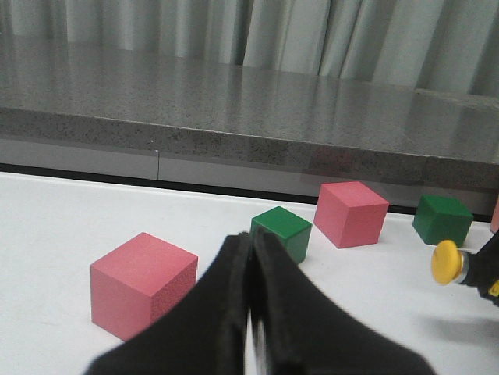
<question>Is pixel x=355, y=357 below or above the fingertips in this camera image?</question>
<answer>below</answer>
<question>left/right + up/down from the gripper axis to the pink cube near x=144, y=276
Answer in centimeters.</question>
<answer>left by 7.8 cm, then down by 10.7 cm</answer>
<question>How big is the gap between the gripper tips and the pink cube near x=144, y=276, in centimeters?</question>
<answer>20.2 cm</answer>
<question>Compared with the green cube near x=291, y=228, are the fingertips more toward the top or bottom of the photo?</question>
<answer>bottom</answer>
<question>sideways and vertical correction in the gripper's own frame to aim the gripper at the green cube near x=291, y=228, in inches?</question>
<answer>right by 1.9 in, then down by 5.0 in</answer>
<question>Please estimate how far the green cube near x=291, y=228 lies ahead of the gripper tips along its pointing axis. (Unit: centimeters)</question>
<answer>26.2 cm</answer>
